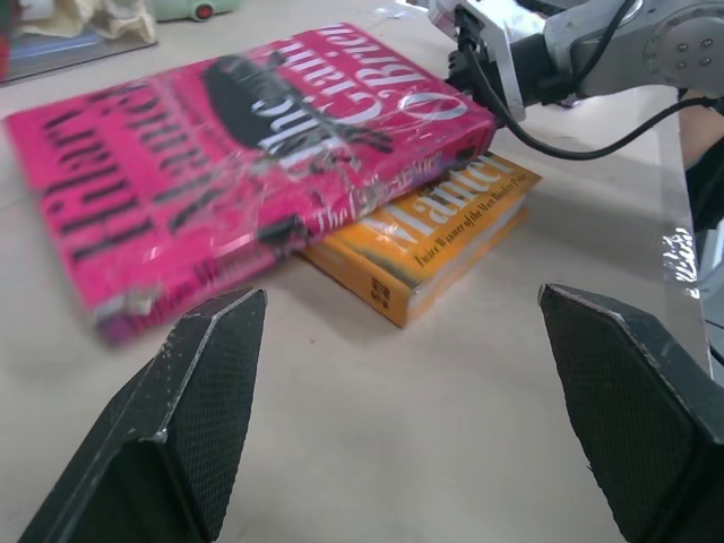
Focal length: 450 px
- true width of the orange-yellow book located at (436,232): 5.4cm
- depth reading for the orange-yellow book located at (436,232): 23.5cm
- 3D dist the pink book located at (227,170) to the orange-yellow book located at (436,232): 10.9cm
